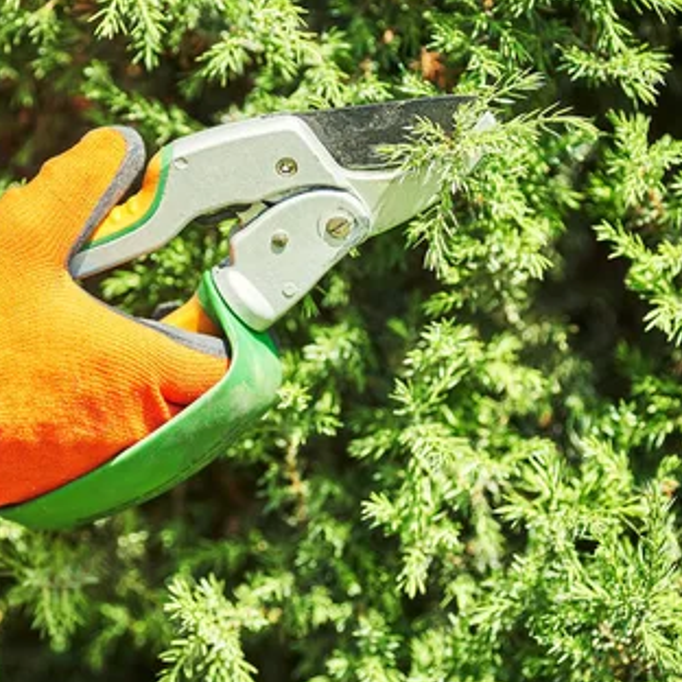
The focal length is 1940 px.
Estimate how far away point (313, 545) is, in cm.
75.2
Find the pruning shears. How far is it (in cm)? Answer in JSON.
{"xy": [263, 263], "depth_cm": 67.7}
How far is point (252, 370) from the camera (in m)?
0.67
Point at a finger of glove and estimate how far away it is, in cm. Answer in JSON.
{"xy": [79, 189], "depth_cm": 66.5}
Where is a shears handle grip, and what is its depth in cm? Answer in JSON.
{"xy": [173, 436], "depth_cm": 66.2}
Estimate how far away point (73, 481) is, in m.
0.67
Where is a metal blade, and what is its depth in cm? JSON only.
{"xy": [377, 127], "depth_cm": 67.8}
